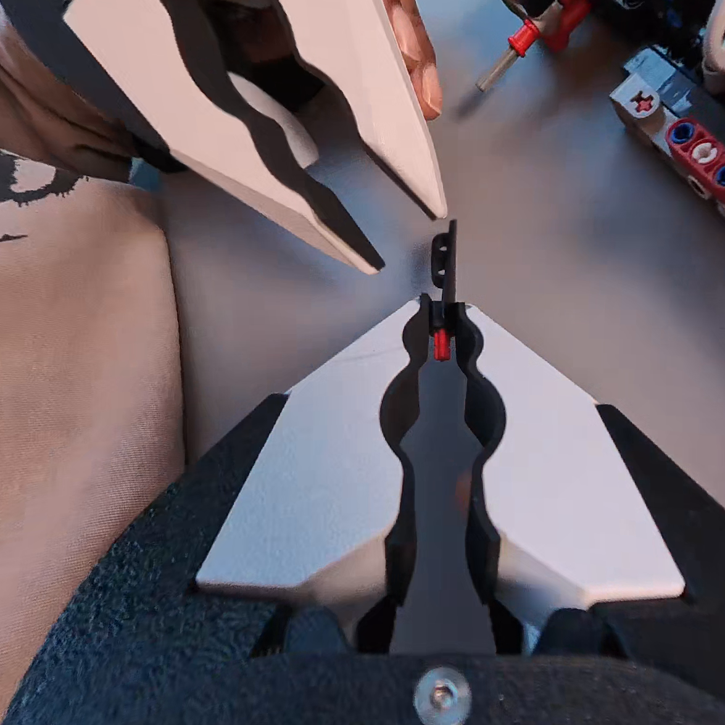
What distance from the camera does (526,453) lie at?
8.0 centimetres

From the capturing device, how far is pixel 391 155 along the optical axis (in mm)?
124

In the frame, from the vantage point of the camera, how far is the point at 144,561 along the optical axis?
7.3 cm

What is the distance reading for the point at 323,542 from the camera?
0.071m

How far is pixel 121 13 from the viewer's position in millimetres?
136

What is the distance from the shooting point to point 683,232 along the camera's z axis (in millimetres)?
118

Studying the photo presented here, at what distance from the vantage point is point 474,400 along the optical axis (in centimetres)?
10.4

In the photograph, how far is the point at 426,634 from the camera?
157 mm
